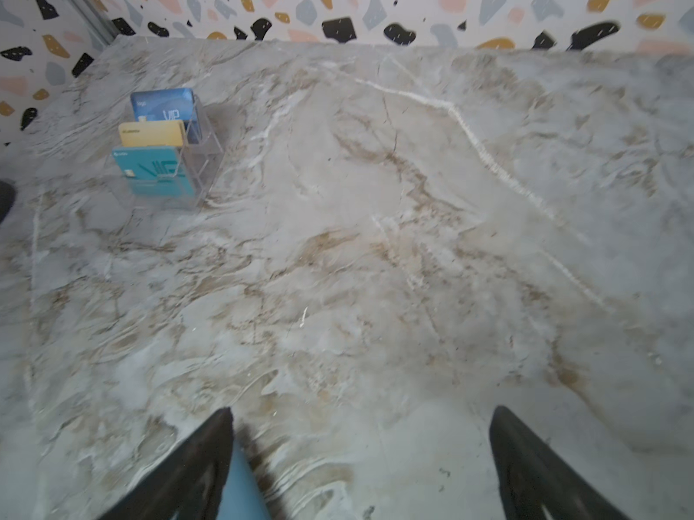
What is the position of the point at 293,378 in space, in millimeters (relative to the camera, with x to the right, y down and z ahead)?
(-45, 93, 250)

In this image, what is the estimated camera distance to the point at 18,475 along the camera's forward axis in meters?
0.264

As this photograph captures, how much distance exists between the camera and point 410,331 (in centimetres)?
24.5

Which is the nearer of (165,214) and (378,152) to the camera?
(378,152)

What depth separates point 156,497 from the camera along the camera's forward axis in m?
0.064

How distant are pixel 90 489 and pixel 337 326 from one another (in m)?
0.228

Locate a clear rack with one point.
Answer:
[207, 170]

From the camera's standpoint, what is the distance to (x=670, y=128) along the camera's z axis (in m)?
0.272

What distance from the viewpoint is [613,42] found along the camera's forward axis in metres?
0.339

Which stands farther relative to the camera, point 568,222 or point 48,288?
point 48,288

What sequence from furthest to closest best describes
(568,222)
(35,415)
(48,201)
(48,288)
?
(48,201) > (48,288) > (35,415) > (568,222)

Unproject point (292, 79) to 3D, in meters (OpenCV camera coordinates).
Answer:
(-0.080, -0.250, 0.434)

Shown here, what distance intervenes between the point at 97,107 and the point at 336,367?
1.917ft

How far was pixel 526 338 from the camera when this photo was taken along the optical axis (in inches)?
8.80

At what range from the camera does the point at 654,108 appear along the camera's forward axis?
0.286m

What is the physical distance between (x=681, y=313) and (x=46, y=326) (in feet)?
1.929

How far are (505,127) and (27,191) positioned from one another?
65.3 cm

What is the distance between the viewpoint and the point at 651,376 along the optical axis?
0.196m

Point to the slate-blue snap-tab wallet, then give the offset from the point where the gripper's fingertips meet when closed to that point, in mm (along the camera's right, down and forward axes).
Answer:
[243, 490], offset (-74, 99, 111)
